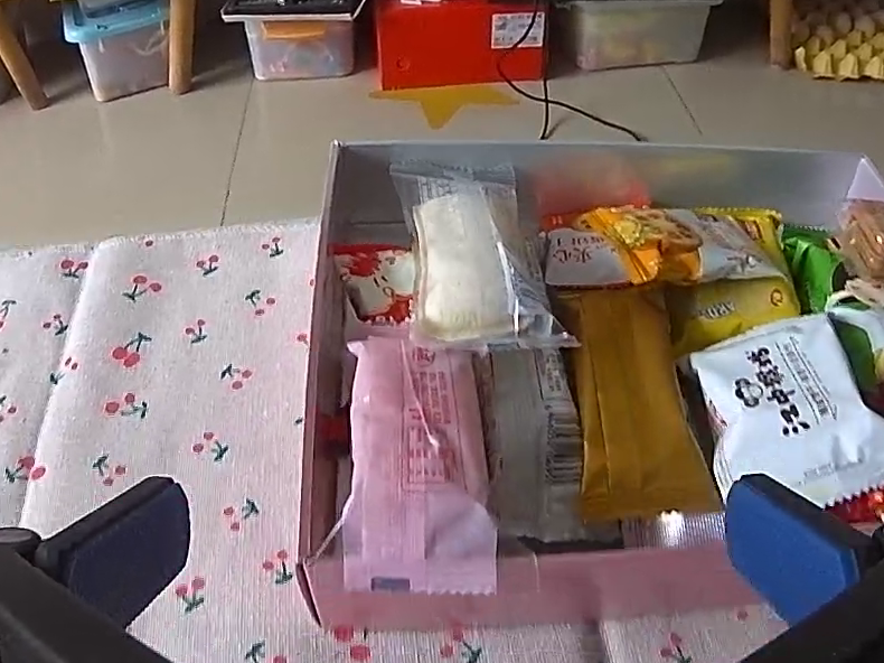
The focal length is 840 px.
> Sweeping sideways from the photo's centre, which direction gets you to the gold packet at (632, 411) before you hit the edge, left or right?
Right
> To tow the gold packet at (632, 411) closer to the centre of the photo, which side of it should the rope be tied to, right or left?
Left
> In this photo, which edge of the white packet at (793, 411) faces toward the pink packet at (414, 457): left or right?
Left
> Pushing the white packet at (793, 411) from its right side in the image, would it travel toward the edge or the middle of the photo?
The middle
